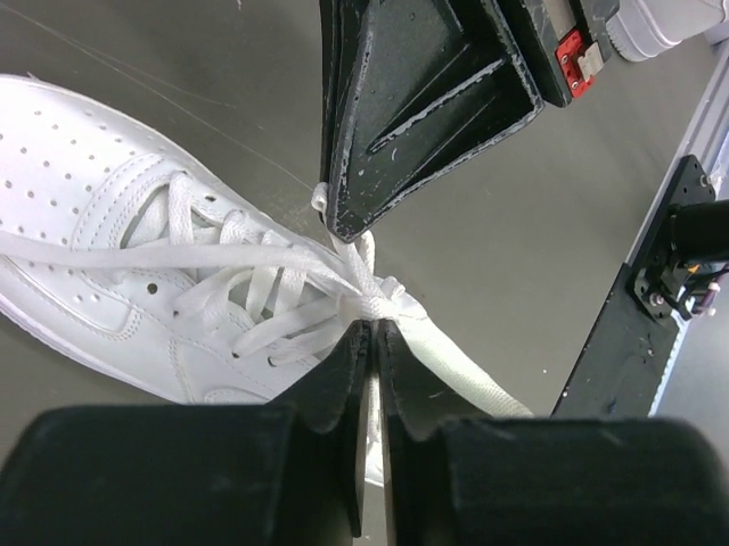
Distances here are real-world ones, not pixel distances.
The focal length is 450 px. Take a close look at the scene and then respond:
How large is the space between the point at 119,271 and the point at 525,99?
0.148 metres

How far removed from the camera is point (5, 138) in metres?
0.153

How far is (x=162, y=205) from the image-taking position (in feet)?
0.533

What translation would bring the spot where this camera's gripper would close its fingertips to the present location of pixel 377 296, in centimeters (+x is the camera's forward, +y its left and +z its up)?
(1.4, -0.2, 1.1)

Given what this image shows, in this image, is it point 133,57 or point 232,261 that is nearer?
point 232,261

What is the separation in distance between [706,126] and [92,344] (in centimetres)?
66.2

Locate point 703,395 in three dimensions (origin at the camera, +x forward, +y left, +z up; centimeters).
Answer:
(50.0, -37.9, -13.8)

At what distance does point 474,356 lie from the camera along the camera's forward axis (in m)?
0.331

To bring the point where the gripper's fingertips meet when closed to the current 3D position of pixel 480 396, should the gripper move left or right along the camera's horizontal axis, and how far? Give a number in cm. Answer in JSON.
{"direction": "right", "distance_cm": 5.1}

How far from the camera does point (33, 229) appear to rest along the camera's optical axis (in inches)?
6.14

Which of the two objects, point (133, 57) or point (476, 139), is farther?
point (133, 57)

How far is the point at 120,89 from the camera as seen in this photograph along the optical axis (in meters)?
0.220

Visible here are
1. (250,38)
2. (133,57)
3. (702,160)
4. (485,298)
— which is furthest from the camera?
(702,160)

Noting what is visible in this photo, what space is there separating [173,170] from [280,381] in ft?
0.291

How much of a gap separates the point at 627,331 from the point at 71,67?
1.557 feet

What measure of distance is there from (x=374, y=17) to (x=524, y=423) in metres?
0.110

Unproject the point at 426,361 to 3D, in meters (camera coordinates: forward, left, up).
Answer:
(0.198, -0.025, -0.039)

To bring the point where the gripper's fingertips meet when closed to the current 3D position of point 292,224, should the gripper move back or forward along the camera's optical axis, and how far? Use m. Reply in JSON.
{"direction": "forward", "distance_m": 0.114}

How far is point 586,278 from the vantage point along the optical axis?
40.3 centimetres

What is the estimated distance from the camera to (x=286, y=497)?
3.5 centimetres

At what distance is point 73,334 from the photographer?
6.89 inches

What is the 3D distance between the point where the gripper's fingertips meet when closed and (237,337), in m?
0.049

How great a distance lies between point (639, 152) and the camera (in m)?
0.456

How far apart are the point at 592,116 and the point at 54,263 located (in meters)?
0.441

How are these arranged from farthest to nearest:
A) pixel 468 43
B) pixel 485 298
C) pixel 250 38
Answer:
pixel 485 298 → pixel 250 38 → pixel 468 43

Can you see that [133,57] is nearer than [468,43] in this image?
No

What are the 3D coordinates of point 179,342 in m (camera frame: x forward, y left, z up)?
(0.167, 0.072, -0.026)
